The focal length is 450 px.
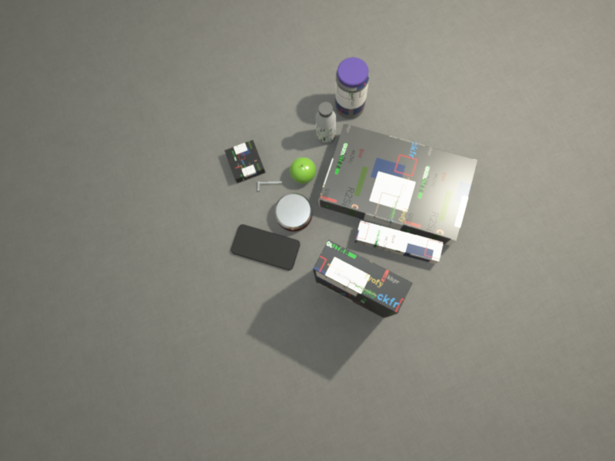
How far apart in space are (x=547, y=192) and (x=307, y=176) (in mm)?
551

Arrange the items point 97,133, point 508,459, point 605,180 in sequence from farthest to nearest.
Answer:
point 97,133 > point 605,180 > point 508,459

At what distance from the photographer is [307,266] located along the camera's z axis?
3.354 ft

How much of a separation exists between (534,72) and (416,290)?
61.6 centimetres

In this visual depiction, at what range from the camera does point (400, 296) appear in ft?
2.602

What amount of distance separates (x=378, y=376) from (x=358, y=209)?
1.182 ft

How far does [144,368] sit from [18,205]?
0.506m

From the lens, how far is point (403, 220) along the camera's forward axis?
3.209 ft

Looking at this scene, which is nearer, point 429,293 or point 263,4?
point 429,293

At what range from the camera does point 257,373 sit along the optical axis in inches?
38.36

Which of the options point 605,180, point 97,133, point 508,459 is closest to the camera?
point 508,459

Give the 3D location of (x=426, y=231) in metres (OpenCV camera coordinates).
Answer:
(0.255, 0.002, 0.971)

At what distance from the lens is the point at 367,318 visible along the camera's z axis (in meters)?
0.989

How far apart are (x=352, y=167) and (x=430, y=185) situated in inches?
6.94

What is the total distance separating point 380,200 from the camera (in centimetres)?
99.1

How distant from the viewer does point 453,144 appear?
1072 mm

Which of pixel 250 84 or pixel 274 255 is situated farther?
pixel 250 84

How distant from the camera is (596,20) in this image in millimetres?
1128

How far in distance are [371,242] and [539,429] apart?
50.8cm

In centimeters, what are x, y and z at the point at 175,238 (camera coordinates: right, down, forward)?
(-30.7, 1.9, 105.2)

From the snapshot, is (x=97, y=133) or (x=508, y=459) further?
(x=97, y=133)

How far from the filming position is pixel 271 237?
103.3 cm

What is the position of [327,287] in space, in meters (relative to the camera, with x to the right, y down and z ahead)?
(0.043, 0.127, 1.000)
